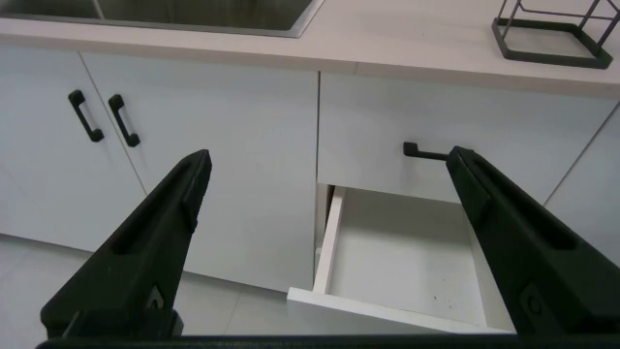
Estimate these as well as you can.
pixel x=163, y=147 camera range: 23.4 in
deeper object, the drawer at x=325, y=252 vs pixel x=338, y=314: the drawer at x=325, y=252
nearer item, pixel x=503, y=231 vs pixel x=432, y=21: pixel x=503, y=231
depth at pixel x=157, y=131: 22.4 in
range to pixel x=140, y=263: 3.0 in
pixel x=537, y=178 distance from viewpoint: 18.9 in
the drawer at x=325, y=252 to pixel x=163, y=147 dist: 14.1 in
